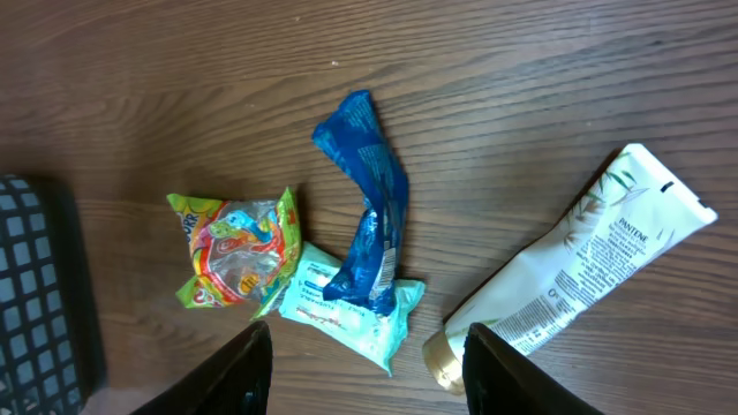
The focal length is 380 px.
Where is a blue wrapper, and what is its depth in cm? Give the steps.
Position in the image: (349, 138)
Opposite edges: (355, 92), (370, 309)
Apparent size = √((370 − 355)² + (309 − 92)²) = 218 px
True size ≈ 17.7 cm
Depth = focal length × true size / apparent size = 380 × 17.7 / 218 = 30.9 cm
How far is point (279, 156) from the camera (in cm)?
36.3
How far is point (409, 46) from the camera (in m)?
0.293
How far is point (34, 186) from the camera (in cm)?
47.2
